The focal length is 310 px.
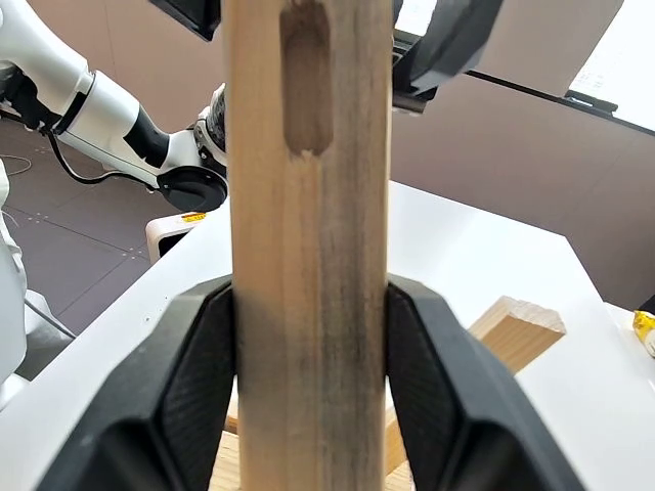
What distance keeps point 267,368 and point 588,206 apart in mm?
1688

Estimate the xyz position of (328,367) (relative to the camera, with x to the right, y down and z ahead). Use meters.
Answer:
(0.003, 0.027, 0.081)

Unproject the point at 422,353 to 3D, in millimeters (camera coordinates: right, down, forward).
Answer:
(21, 18, 63)

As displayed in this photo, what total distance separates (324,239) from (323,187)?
1.3 cm

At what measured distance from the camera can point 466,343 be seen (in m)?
0.061

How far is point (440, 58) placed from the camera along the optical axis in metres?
0.094

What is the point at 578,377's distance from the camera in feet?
1.526

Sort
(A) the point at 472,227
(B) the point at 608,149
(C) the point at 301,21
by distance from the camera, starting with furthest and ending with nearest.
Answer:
1. (B) the point at 608,149
2. (A) the point at 472,227
3. (C) the point at 301,21

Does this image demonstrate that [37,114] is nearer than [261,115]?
No

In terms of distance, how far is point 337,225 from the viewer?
7.9 centimetres

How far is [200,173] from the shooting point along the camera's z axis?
0.379 m

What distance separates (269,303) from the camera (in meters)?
0.082

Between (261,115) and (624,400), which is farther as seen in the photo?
(624,400)

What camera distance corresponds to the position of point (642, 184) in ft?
3.918

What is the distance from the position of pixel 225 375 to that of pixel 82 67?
0.372 meters

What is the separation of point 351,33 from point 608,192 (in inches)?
65.67

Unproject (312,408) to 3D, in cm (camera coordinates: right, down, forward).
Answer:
(-0.1, 3.9, 8.3)

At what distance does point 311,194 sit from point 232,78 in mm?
37

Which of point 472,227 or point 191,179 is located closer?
point 191,179

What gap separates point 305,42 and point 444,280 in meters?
0.550

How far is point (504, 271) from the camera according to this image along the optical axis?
622 millimetres

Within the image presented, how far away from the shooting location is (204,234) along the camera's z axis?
20.59 inches

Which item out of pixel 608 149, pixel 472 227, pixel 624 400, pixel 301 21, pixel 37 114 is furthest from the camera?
pixel 608 149
